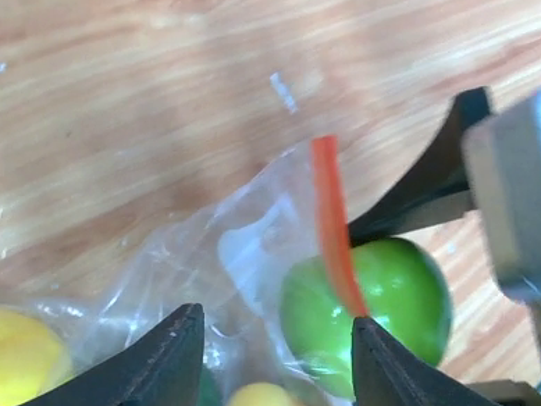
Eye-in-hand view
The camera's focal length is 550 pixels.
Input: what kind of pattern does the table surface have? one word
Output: woodgrain
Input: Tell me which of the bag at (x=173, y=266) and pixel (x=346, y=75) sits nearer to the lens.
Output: It's the bag at (x=173, y=266).
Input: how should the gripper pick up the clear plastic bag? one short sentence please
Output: pinch a loose part of the plastic and lift gently so it doesn't tear.
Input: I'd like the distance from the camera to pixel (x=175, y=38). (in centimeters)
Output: It's about 30.7 cm away.
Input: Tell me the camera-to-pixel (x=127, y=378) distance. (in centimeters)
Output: The depth is 9.2 cm.
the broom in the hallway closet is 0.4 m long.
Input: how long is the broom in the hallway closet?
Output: 0.4 m long
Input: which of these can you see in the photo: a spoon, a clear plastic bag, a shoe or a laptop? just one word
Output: bag
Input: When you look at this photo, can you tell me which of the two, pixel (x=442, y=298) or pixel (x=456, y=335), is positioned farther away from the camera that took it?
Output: Pixel (x=456, y=335) sits farther back.
